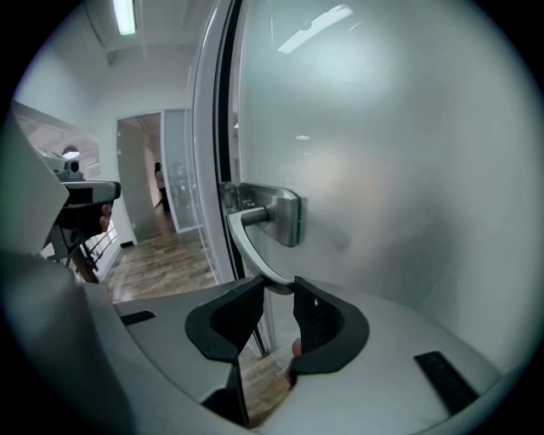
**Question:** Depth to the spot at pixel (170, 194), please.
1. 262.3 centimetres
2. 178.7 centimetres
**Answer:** 2

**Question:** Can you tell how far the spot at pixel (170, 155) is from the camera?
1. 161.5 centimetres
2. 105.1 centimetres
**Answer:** 1

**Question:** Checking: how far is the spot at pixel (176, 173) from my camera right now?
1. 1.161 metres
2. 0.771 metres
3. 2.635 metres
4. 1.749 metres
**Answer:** 4

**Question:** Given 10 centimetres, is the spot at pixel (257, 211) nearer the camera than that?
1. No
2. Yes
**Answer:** 1

